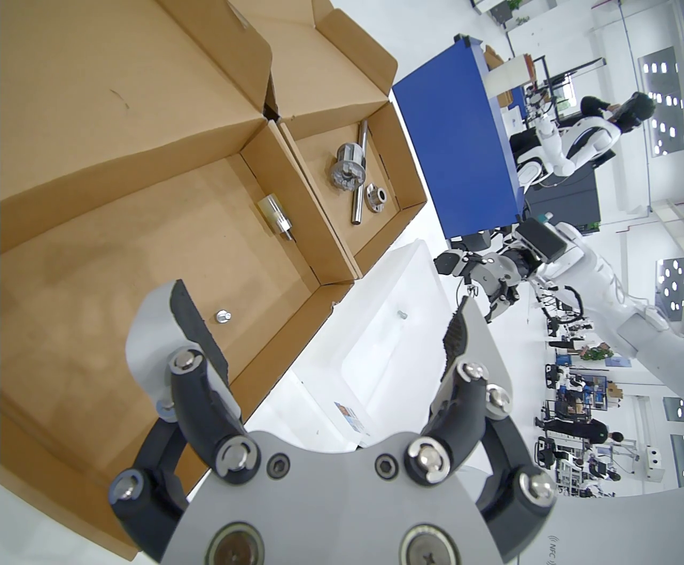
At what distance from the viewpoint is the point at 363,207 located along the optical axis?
1.587 ft

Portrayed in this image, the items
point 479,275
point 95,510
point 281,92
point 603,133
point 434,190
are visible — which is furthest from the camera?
point 603,133

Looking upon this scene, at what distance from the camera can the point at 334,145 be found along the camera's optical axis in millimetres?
440

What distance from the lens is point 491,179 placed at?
880 mm

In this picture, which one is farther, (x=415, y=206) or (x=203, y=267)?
(x=415, y=206)

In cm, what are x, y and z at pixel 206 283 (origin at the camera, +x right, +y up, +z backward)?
(-13.1, 0.5, -26.1)

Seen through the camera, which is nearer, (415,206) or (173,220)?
(173,220)

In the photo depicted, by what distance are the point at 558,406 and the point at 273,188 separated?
25.397 feet

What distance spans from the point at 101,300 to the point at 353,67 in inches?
21.13

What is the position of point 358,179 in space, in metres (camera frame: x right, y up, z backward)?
(0.043, 0.175, -0.410)

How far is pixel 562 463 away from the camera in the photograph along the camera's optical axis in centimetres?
423.4

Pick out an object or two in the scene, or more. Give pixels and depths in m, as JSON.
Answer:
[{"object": "small bolt", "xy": [222, 317], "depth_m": 0.259}, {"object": "short steel cylinder", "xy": [274, 215], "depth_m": 0.310}, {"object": "ribbed hub", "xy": [345, 168], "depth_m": 0.397}]

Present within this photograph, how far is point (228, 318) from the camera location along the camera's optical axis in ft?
0.861

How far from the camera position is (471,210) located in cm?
97.5

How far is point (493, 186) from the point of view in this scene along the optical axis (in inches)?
35.11

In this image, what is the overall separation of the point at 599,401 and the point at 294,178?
320.27 inches

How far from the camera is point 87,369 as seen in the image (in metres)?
0.186

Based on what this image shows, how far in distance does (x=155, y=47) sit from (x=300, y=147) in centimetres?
20.5
